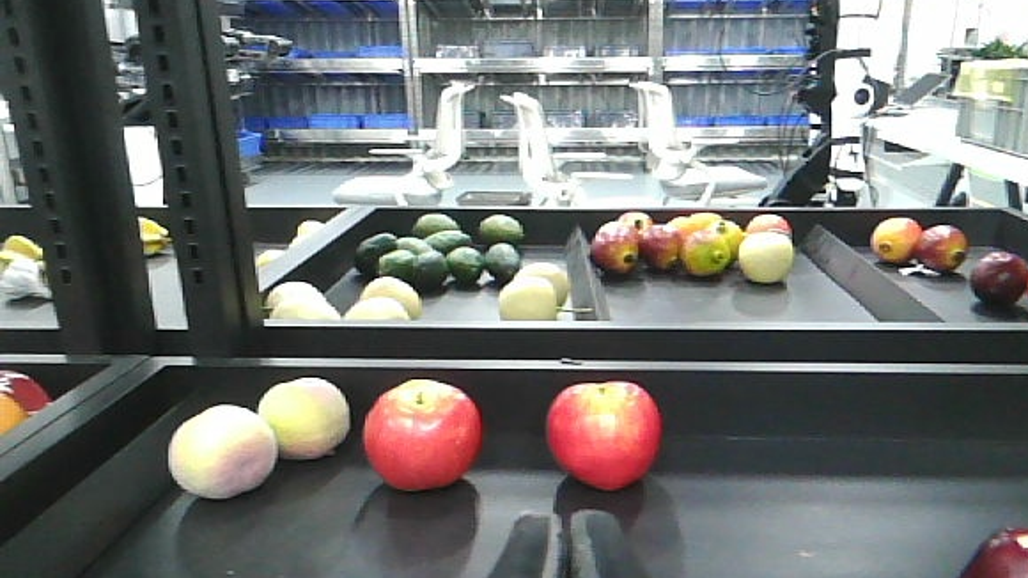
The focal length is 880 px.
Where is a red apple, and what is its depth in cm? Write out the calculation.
Pixel: (605, 426)
Edges: (548, 436), (660, 436)
Size in the image = 660 - 548 = 112 px
Physical size ≈ 9.4 cm
Depth = focal length * physical size / size in the image = 880 * 9.4 / 112 = 73.9 cm
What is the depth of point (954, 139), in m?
2.65
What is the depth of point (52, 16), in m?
0.80
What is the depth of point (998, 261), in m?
1.22
